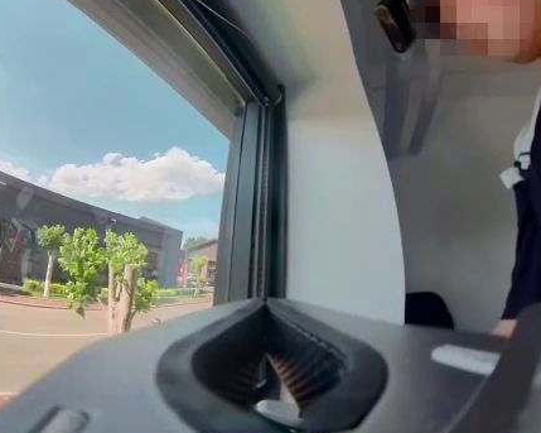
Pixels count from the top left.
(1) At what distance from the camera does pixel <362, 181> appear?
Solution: ~411 millimeters
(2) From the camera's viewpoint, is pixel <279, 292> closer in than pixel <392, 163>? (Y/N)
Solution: Y
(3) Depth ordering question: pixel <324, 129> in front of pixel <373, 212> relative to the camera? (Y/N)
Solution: N
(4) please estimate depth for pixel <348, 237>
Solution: ~395 millimeters
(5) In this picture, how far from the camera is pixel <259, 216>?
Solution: ~423 millimeters
